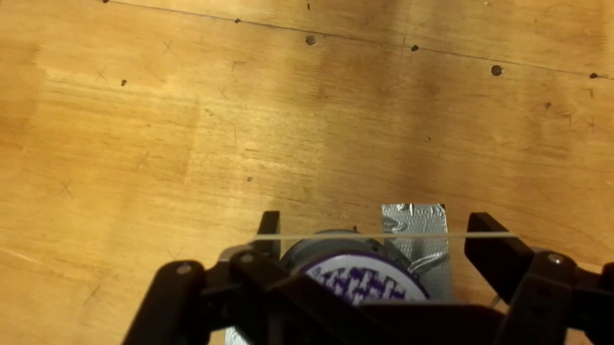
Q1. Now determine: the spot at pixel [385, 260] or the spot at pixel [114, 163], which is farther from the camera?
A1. That would be the spot at pixel [114, 163].

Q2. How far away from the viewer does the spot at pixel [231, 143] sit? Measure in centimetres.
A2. The camera is 29.1 cm from the spot at pixel [231, 143].

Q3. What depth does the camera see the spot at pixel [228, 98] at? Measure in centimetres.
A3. The camera is 29.9 cm from the spot at pixel [228, 98].

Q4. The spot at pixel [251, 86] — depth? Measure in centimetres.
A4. The spot at pixel [251, 86] sits about 30.1 cm away.

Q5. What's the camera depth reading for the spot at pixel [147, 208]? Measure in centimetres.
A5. Roughly 28.2 cm from the viewpoint.

